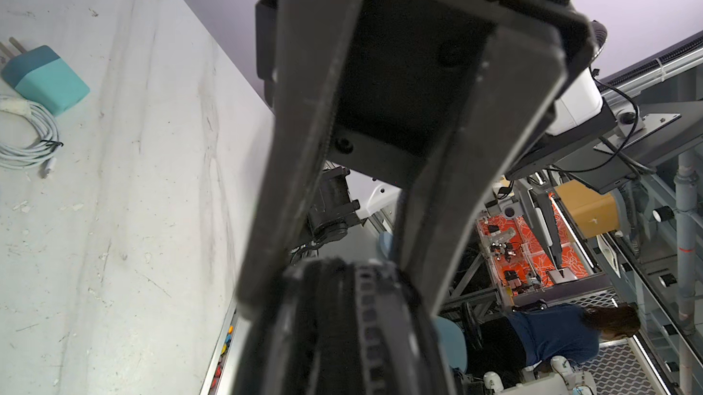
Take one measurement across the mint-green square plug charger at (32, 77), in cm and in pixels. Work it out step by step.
Real size ~ 4.5 cm
Edges: (18, 92), (56, 54)
Size in the image = sqrt((56 - 18)**2 + (92 - 54)**2) = 54 px
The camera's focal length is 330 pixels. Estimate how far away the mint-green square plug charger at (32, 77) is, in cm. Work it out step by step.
Distance from the camera = focal length * real size / size in the image = 330 * 4.5 / 54 = 27.5 cm
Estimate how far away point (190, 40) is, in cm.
51.8
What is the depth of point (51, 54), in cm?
29.2
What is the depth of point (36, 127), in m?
0.28
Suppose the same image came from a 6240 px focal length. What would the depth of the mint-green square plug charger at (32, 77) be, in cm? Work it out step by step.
Distance from the camera = focal length * real size / size in the image = 6240 * 4.5 / 54 = 520.0 cm
